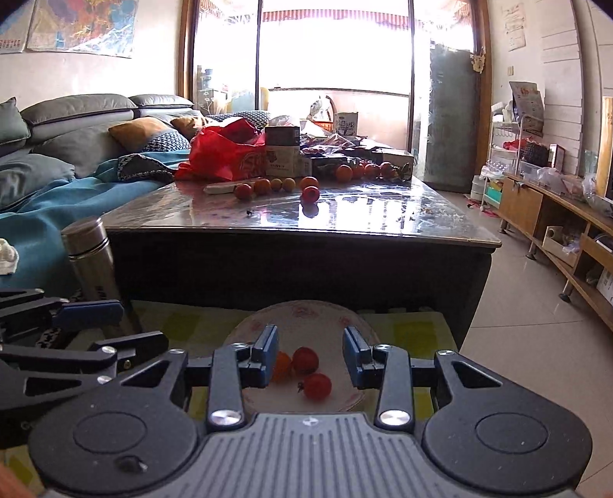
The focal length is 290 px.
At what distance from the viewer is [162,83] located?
201.9cm

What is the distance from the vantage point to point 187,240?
375mm

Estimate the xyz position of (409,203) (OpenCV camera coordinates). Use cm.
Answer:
(18.3, -8.3, 48.8)

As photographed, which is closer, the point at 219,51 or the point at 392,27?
the point at 392,27

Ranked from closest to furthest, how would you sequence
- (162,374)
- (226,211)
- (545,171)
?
(162,374) → (226,211) → (545,171)

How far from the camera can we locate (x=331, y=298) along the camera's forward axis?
403 mm

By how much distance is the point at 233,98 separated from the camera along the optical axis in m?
2.610

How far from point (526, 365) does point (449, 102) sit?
8.242 feet

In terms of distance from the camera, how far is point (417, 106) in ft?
7.770

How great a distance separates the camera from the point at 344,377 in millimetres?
298

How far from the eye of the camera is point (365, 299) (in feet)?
1.309

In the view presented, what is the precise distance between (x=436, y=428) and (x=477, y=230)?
0.396 m

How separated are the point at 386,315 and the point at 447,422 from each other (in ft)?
1.160

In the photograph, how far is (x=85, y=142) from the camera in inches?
36.86

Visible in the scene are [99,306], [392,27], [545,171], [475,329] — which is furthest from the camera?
[392,27]

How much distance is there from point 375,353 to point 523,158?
2017 mm

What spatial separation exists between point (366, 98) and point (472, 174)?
1281 mm

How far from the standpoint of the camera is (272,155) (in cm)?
68.9

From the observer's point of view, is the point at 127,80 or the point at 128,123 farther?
the point at 127,80

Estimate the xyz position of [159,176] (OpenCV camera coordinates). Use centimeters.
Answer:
(-41.5, -21.2, 72.7)

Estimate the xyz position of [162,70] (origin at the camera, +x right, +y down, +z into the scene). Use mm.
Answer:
(-1278, -1609, 1971)

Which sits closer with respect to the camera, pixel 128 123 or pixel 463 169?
pixel 128 123

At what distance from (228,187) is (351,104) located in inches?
95.06
